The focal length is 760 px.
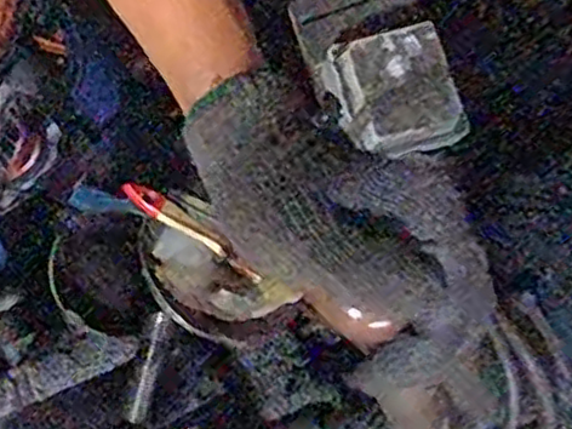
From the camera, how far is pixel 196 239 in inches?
26.19

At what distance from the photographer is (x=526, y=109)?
782 mm

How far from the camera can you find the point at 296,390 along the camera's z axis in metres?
0.664

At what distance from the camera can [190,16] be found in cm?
33.5

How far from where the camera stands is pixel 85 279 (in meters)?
0.674

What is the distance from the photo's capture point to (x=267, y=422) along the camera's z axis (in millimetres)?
651

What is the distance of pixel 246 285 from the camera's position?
66.8cm

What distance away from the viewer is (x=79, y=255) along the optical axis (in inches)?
26.43
